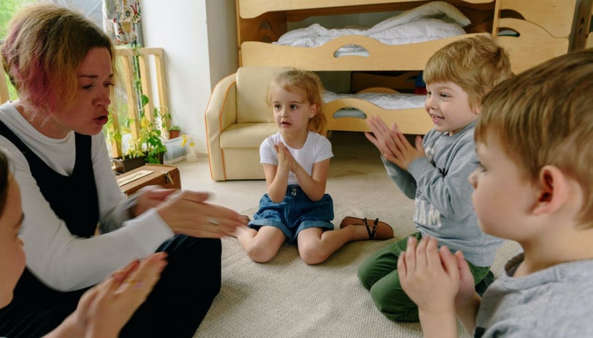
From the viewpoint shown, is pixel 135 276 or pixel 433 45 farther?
pixel 433 45

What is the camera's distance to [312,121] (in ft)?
5.50

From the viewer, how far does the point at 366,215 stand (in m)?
1.87

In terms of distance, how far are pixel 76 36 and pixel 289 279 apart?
0.97m

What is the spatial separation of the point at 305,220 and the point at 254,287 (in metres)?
0.37

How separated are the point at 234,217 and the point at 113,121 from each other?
1900 mm

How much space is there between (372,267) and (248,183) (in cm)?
129

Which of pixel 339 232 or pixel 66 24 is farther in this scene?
pixel 339 232

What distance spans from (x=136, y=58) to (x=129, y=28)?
208 mm

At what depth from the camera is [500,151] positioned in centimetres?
47

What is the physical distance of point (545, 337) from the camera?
1.43 ft

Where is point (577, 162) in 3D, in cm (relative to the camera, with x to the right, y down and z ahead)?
(30, -1, 40)

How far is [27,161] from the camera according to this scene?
804 millimetres

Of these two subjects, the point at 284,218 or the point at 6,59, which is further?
the point at 284,218

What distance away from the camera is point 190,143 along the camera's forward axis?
9.13 feet

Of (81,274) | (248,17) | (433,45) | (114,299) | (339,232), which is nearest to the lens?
(114,299)

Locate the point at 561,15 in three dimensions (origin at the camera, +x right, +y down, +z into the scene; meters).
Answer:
(1.54, -0.89, 2.18)

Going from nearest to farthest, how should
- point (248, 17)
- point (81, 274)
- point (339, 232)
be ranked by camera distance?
point (81, 274), point (339, 232), point (248, 17)

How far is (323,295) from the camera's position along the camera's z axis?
1232mm

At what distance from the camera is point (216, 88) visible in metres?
2.50

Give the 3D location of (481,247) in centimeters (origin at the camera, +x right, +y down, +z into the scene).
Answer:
(50, 21, 102)

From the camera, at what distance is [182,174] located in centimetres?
258

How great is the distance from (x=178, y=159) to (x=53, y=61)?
216cm
